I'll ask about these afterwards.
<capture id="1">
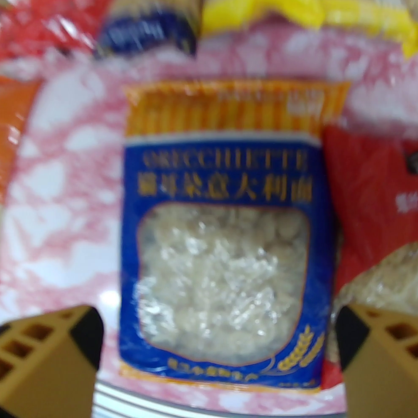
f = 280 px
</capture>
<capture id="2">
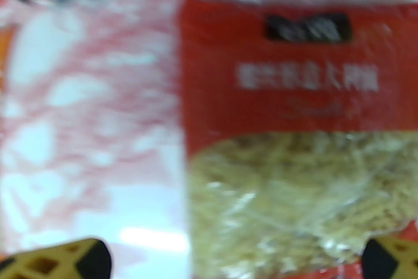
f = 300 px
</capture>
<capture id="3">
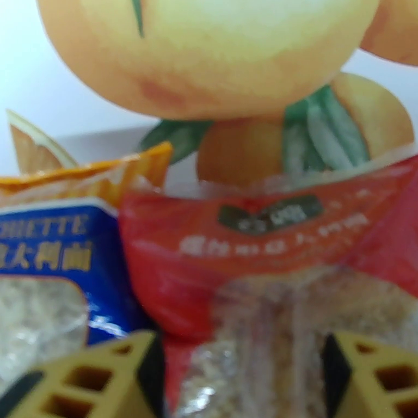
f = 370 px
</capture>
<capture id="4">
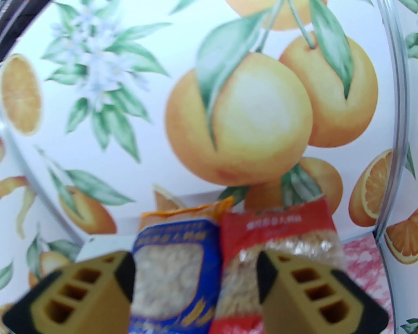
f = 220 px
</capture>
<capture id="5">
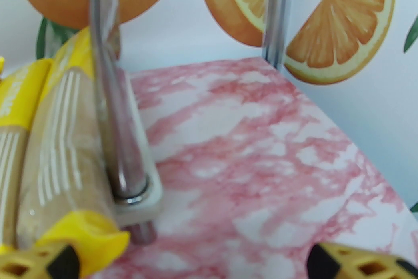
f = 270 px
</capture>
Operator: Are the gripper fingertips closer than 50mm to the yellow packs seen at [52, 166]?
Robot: No
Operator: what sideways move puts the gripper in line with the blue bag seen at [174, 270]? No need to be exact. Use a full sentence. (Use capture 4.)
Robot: The TCP must translate sideways to align with the blue bag seen at [174, 270], by 30mm to the left.
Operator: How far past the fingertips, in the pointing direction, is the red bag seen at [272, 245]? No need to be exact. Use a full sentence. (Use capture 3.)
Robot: Measured along the approach axis, the fingertips are short of the red bag seen at [272, 245] by 62mm.
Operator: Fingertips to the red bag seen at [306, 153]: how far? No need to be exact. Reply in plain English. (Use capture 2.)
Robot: Distance from the fingertips to the red bag seen at [306, 153]: 73mm.
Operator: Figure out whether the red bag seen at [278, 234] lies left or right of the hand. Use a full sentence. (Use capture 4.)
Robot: The red bag seen at [278, 234] lies to the gripper's right.
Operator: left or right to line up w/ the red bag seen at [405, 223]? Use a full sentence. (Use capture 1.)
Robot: To grasp the red bag seen at [405, 223], the jaws have to slide right.
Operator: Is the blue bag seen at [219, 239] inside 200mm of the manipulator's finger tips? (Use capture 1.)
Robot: Yes
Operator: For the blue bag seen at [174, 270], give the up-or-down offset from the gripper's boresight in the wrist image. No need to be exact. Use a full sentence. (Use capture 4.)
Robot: The up/down move of the end effector in its own frame that lines it up with the blue bag seen at [174, 270] is 172mm down.
